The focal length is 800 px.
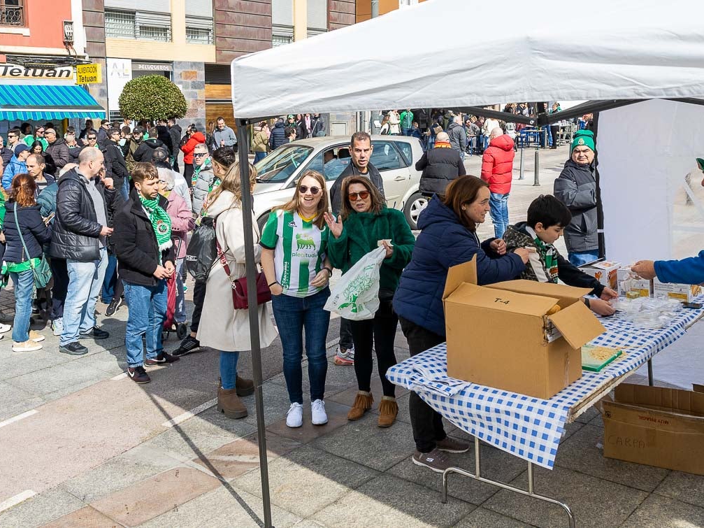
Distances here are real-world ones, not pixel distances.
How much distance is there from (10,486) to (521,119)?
3.69 metres

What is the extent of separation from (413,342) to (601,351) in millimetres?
1045

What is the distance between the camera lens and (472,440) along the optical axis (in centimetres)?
479

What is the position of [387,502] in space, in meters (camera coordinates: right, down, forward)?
(0.18, 1.23, 4.10)

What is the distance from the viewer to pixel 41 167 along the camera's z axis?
27.6ft

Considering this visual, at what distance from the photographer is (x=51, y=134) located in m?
16.5

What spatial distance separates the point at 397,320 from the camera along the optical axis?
5055 mm

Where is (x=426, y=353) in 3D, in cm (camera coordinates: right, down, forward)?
(38, 45, 403)

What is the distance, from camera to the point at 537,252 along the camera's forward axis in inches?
173

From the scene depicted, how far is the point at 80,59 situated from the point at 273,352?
72.7 ft

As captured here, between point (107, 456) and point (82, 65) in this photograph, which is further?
point (82, 65)

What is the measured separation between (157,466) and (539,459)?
251 centimetres

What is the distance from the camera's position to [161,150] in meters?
11.8

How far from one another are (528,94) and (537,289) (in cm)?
105

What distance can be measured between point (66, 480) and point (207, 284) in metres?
1.55

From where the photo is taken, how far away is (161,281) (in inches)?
244

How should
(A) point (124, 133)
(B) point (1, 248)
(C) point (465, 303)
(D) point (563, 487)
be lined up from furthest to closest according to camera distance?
1. (A) point (124, 133)
2. (B) point (1, 248)
3. (D) point (563, 487)
4. (C) point (465, 303)

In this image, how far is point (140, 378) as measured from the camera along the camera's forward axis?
624 centimetres

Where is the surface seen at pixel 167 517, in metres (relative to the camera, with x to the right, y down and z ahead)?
(-0.95, 1.31, 4.13)

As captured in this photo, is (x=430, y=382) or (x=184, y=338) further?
(x=184, y=338)

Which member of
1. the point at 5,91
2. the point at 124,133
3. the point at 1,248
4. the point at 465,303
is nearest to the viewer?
the point at 465,303

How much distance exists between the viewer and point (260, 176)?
12.2 meters

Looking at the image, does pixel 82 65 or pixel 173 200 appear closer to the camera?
pixel 173 200
